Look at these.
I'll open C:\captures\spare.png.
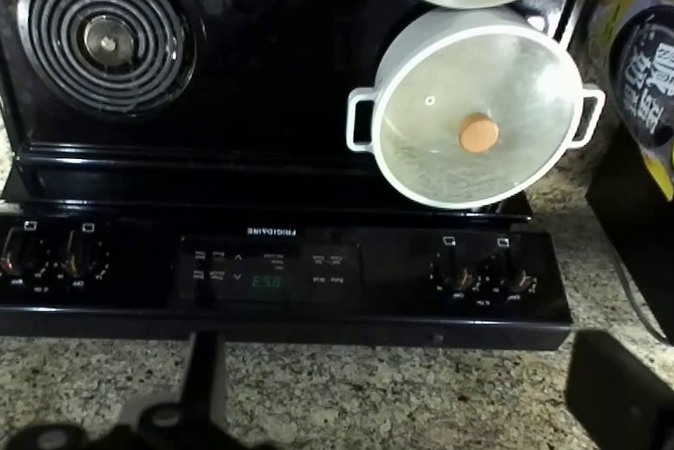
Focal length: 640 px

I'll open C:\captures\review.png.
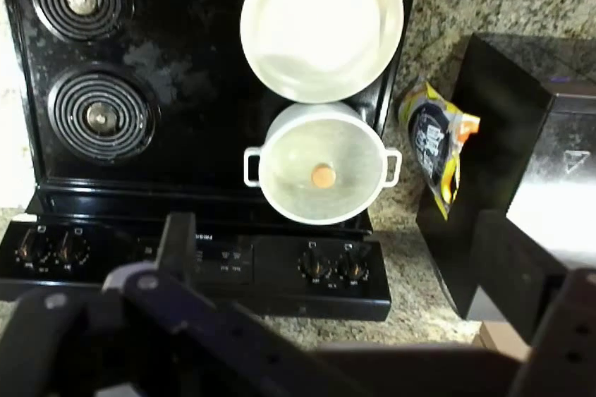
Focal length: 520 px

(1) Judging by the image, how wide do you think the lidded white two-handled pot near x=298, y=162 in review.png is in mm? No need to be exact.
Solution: Roughly 241 mm
